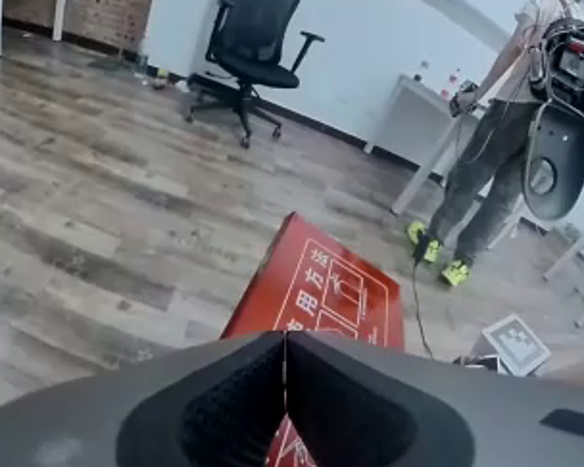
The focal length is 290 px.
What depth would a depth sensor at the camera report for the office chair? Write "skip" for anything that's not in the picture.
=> 175 cm
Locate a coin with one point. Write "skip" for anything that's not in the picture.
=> skip
